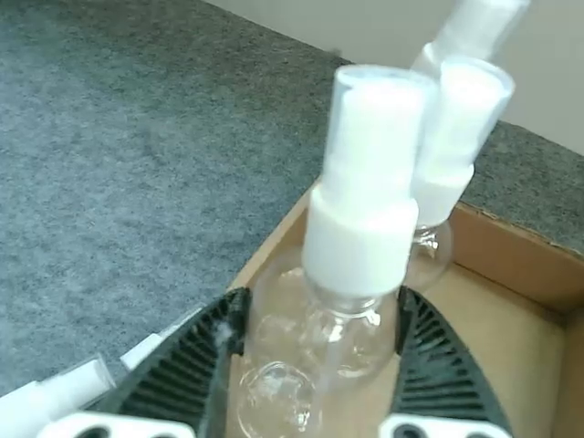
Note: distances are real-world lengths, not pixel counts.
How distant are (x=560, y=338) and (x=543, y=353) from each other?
0.014m

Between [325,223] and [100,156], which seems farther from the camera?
[100,156]

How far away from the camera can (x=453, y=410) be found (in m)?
0.080

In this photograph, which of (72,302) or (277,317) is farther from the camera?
(72,302)

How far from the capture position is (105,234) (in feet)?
0.748

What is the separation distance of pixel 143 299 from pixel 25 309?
2.14 inches

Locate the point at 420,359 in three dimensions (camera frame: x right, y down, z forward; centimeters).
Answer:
(2.6, 3.1, 9.2)

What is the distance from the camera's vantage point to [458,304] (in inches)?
8.62

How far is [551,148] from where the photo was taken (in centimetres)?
31.2

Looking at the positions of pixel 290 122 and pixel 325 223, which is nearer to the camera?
pixel 325 223

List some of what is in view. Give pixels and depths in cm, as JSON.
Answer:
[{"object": "capped bottle", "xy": [360, 229], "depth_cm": 8.4}, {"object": "tilted release could topple neighbours", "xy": [456, 137], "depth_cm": 9.5}, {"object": "cardboard box", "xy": [511, 260], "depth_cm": 21.4}]

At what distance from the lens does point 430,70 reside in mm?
133

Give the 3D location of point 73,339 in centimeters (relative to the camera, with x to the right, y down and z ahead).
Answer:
(-10.6, 5.6, 19.0)

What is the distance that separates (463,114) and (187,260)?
0.169 meters

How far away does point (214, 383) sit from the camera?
85 millimetres

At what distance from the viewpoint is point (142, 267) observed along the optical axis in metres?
0.217

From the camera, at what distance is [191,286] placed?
0.699 ft

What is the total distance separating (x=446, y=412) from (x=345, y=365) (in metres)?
0.031
